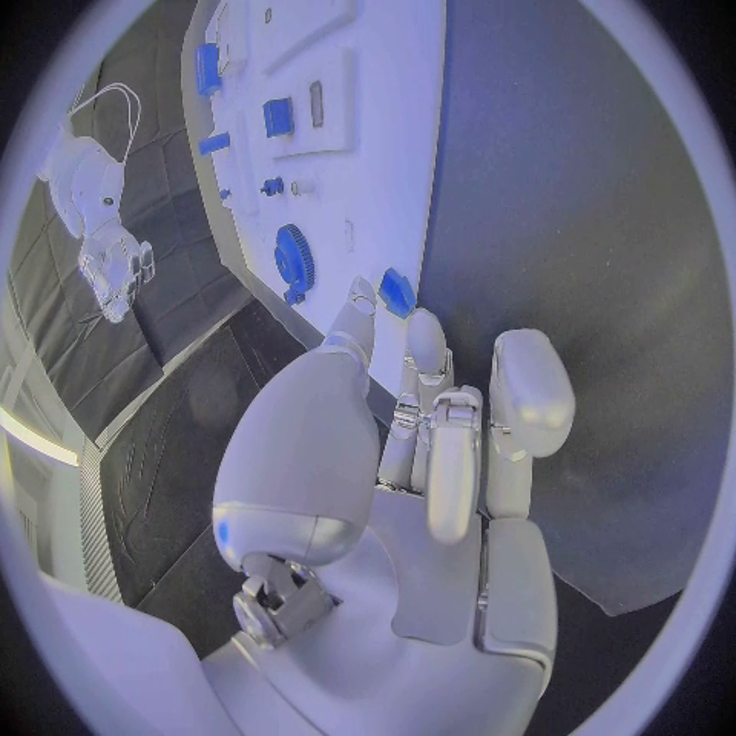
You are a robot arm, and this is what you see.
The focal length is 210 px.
Which is nearest the camera out of the surface at [430, 220] and the surface at [266, 344]? the surface at [430, 220]
From where the camera stands, is the surface at [469, 374] or the surface at [302, 227] closer? the surface at [469, 374]
For the surface at [393, 353] and the surface at [408, 169], how much farther from the camera is the first? ~3 inches
Can you tell how far the surface at [226, 287] is from the camera? ~42 inches
